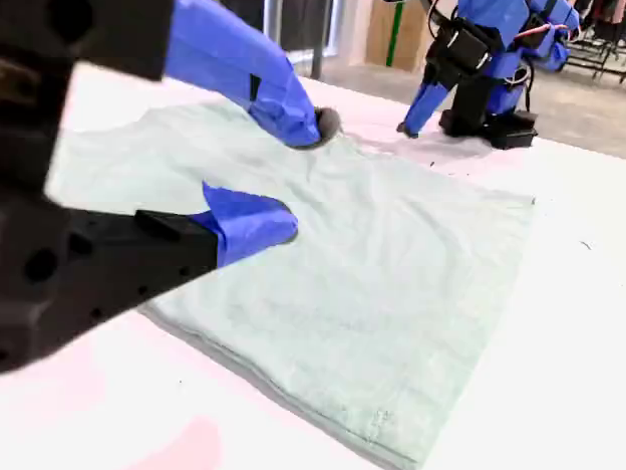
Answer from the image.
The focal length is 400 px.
Let me know the depth of the spot at pixel (333, 440). Use metres. Leave out the unit.

0.209

Where along the depth axis is the spot at pixel (375, 440), counting from the camera, in metres? Leave out the unit.

0.209

What is the true 3D distance from the spot at pixel (306, 417) to the spot at pixel (331, 412), in metres? Leave out the unit.

0.014

How much is the distance from the spot at pixel (298, 408) to the spot at pixel (333, 440), in metres? Leave out the unit.

0.026

Tell me the distance between the camera and the spot at pixel (298, 408). Use metres. Leave out the unit.

0.222

Please report the distance between the lens and the spot at pixel (306, 417). Use metres. Leave out the unit.

0.219

How much distance separates the camera from the spot at pixel (331, 412), in metres? Leave out the unit.

0.221

